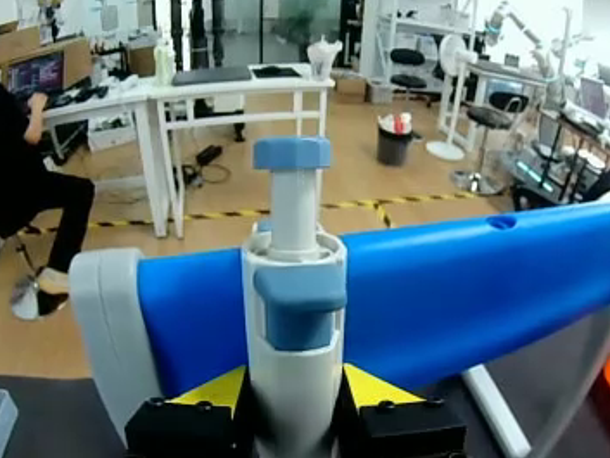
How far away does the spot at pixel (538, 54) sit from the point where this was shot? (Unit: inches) 77.4 inches
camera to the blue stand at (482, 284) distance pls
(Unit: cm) 12.9 centimetres
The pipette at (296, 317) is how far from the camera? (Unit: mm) 76 millimetres
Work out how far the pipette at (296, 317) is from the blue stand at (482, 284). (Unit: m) 0.089 metres
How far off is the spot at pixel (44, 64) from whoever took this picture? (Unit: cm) 134.6 centimetres
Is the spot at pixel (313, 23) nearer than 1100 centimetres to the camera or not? Yes
